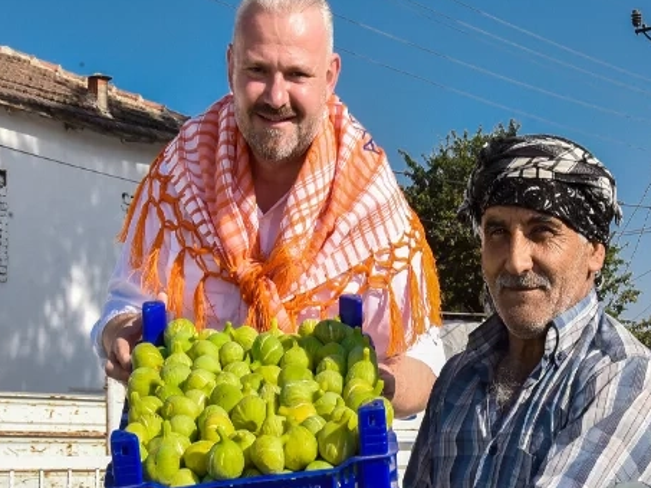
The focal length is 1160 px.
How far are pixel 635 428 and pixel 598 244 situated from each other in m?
0.46

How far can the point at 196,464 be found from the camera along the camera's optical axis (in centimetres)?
209

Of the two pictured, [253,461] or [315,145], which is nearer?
[253,461]

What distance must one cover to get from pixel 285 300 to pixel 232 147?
46 cm

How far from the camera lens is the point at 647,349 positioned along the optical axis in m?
2.31

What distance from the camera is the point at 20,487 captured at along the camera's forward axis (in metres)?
9.89

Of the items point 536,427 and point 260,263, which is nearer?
point 536,427

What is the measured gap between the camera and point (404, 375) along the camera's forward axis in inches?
111

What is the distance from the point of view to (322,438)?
2113mm

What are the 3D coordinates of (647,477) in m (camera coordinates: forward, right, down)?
(2.10, 0.60, 0.43)

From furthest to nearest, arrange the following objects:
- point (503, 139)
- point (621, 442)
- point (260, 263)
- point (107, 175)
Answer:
point (107, 175) > point (260, 263) > point (503, 139) > point (621, 442)

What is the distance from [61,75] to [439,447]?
18.8 m

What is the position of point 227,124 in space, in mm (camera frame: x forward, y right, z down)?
(3073, -256, -315)

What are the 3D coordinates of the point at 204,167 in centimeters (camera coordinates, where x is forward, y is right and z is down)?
(307, -32, -20)

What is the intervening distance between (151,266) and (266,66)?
2.08 ft

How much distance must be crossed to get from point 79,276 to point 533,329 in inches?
669

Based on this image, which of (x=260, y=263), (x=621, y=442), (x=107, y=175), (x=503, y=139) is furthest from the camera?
(x=107, y=175)

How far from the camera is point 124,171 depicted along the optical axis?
63.8 ft

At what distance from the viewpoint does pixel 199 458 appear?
82.3 inches

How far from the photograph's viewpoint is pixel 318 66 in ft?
9.26

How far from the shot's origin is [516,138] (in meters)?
2.42

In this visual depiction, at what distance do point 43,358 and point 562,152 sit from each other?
54.9 ft
